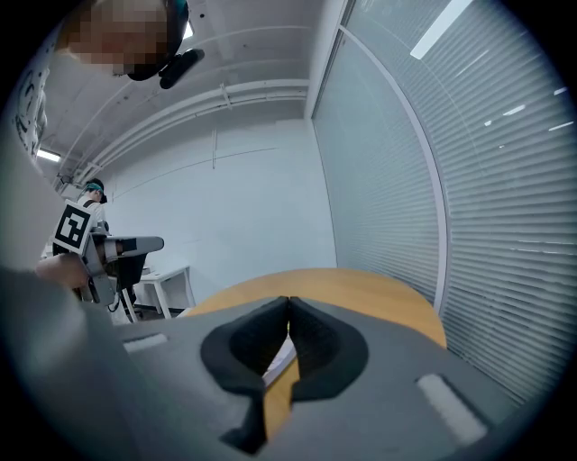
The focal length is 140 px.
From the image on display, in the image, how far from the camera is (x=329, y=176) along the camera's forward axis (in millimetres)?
1331

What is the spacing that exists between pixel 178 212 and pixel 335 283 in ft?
7.113

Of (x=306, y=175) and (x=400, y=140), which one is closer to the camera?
(x=400, y=140)

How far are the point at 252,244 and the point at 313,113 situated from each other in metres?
1.838

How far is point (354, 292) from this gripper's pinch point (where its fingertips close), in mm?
582

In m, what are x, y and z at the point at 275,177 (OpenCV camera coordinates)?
(-0.169, -0.717, 1.723)

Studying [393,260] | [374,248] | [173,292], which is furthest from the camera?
[173,292]

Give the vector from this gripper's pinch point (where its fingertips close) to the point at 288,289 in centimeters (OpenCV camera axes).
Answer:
(1.1, 25.6, 59.1)

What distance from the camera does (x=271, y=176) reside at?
1723mm

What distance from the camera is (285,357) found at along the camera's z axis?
0.263 metres

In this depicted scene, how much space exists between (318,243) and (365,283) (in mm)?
1071

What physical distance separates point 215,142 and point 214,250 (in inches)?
63.17

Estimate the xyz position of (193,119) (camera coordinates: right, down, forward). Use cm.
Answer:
(-164.3, -195.9, 166.5)

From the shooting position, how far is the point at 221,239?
5.557ft

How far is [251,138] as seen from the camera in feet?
5.676

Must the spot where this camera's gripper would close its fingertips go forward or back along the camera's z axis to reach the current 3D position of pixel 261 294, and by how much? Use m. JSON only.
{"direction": "forward", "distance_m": 0.565}

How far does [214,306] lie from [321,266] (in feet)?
4.409

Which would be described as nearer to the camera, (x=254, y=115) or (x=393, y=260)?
(x=393, y=260)

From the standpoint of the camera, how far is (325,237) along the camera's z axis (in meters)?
1.549

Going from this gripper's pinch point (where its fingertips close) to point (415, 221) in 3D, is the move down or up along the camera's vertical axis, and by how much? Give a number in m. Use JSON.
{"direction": "up", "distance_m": 0.097}

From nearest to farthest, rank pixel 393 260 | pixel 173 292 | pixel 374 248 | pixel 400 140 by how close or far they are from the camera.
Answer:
pixel 400 140 → pixel 393 260 → pixel 374 248 → pixel 173 292

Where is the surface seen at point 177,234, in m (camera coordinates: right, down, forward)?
(-1.611, 0.037, 1.658)

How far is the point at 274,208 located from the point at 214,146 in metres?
1.353

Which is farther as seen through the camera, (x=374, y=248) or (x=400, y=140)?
(x=374, y=248)

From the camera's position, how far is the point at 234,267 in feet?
5.583

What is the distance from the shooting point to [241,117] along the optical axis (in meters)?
1.730

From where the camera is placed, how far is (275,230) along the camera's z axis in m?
1.712
